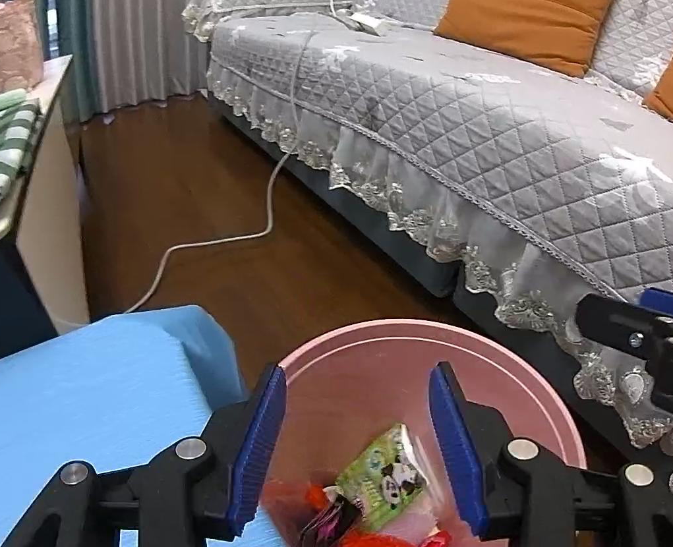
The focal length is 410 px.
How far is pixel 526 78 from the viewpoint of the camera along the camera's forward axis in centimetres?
63.6

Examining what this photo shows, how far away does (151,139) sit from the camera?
1.385 m

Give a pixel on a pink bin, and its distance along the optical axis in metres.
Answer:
[552, 421], 0.277 metres

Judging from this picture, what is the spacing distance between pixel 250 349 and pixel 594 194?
0.553 meters

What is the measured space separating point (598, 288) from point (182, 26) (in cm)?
204.3

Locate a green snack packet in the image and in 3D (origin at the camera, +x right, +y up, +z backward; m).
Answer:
(383, 477), at (0.046, -0.208, -0.375)

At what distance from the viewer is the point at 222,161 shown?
1216 mm

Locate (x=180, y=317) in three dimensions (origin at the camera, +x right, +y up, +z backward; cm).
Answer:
(-13.9, -3.9, -34.2)

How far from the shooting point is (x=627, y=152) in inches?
14.13

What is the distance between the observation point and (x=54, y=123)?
1.554 feet

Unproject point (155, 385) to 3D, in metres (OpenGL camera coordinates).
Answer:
(-0.118, -0.072, -0.239)

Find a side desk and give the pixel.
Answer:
[50, 203]

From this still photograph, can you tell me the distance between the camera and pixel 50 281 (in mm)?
293

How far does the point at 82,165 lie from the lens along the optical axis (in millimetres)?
1193

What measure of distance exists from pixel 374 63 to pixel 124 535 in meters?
0.710

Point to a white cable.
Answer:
[228,240]

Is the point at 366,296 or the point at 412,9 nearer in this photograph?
the point at 366,296

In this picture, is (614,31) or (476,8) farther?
(476,8)

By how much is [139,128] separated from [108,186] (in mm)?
541

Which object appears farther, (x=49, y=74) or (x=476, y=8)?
(x=476, y=8)

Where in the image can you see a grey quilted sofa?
[525,138]

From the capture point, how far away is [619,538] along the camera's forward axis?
52 mm

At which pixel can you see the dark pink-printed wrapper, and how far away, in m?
[327,523], 0.355 m
